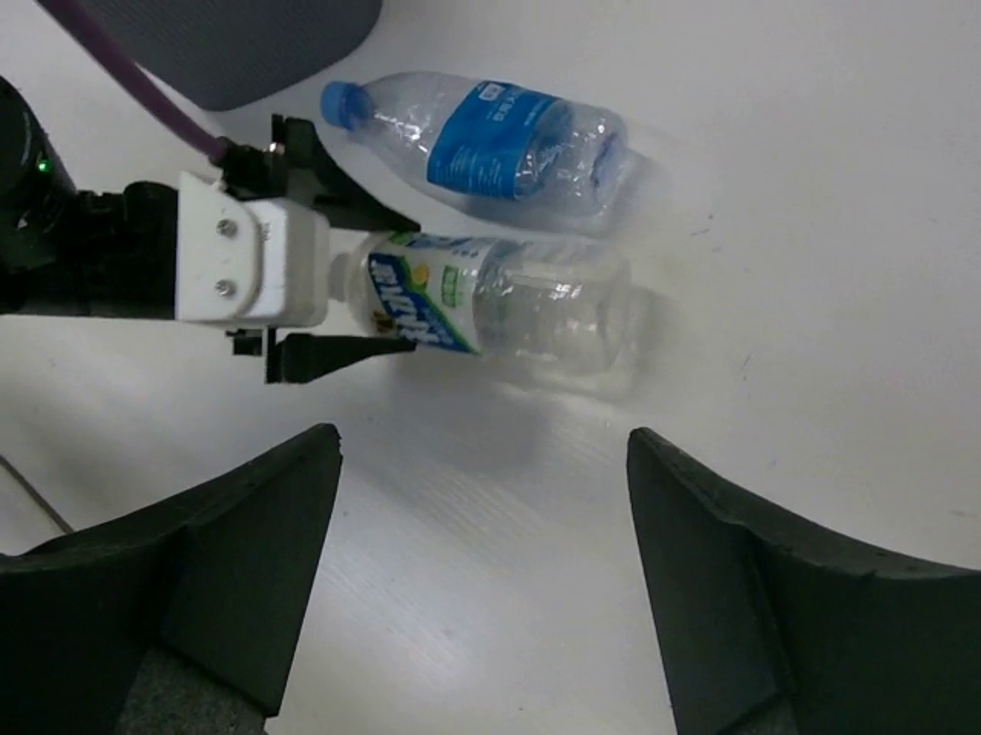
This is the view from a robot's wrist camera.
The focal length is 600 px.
Query: How far do the arm's fingertips sit from the bottle @ [546, 305]? I need it in cm. Leave out the unit.
Result: 20.4
